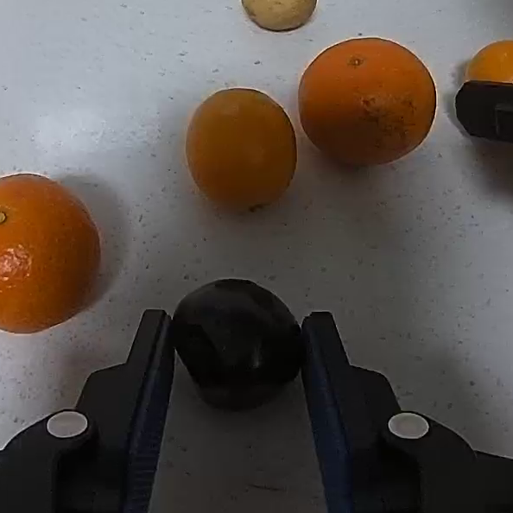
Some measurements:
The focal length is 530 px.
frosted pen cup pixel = not visible
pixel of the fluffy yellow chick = not in view
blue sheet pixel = not in this picture
